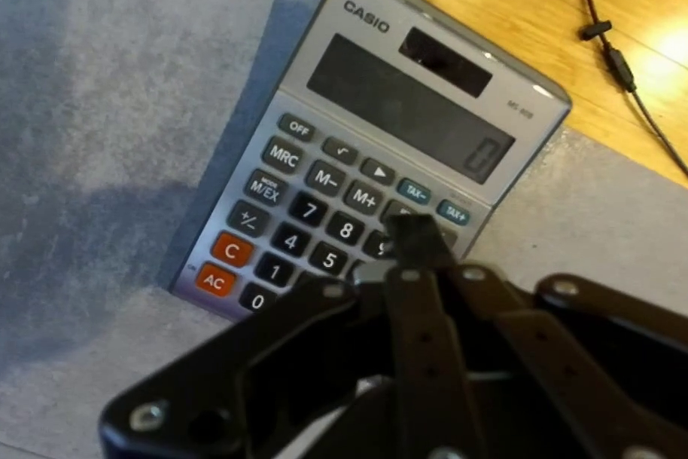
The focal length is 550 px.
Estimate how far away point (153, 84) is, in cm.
21.6
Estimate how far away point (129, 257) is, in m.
0.227
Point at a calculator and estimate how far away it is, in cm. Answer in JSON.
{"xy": [370, 157], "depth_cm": 21.8}
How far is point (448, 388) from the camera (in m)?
0.083
